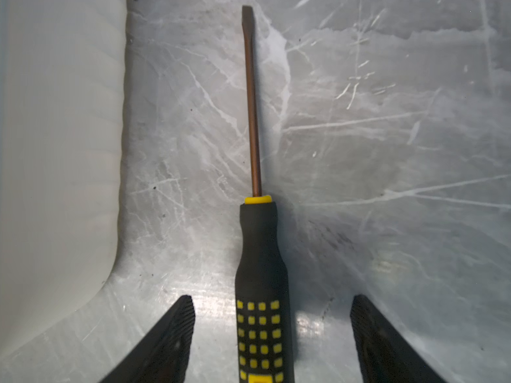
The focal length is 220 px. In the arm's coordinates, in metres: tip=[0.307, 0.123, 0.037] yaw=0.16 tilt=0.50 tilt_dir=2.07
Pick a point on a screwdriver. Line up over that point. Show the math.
Screwdriver: pixel (261, 259)
Going straight down, the gripper lands at: (274, 306)
Error right in the image ≈ -0.007 m
Error up in the image ≈ 0.016 m
Image right, in the arm's axes = (cos(yaw), sin(yaw)) = (cos(0.16), sin(0.16)) = (0.987, 0.159)
Image up, in the arm's axes = (-sin(yaw), cos(yaw)) = (-0.159, 0.987)
Move = error right × image right + error up × image up = -0.007 × (0.987, 0.159) + 0.016 × (-0.159, 0.987) = (-0.009, 0.015) m
Goal = tip + move = (0.307, 0.123) + (-0.009, 0.015) = (0.298, 0.138) m
Length of the move = √((-0.009)² + 0.015²) = 0.017 m
Lined up before the move (within 0.02 m)? 0.017 < 0.02, so yes
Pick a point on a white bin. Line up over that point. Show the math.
White bin: pixel (55, 161)
Going straight down, the gripper lands at: (274, 306)
Error right in the image ≈ -0.086 m
Error up in the image ≈ 0.058 m
Image right, in the arm's axes = (cos(yaw), sin(yaw)) = (cos(0.16), sin(0.16)) = (0.987, 0.159)
Image up, in the arm's axes = (-sin(yaw), cos(yaw)) = (-0.159, 0.987)
Move = error right × image right + error up × image up = -0.086 × (0.987, 0.159) + 0.058 × (-0.159, 0.987) = (-0.094, 0.044) m
Goal = tip + move = (0.307, 0.123) + (-0.094, 0.044) = (0.213, 0.167) m
Length of the move = √((-0.094)² + 0.044²) = 0.104 m
Lined up before the move (within 0.02 m)? 0.104 ≥ 0.02, so no
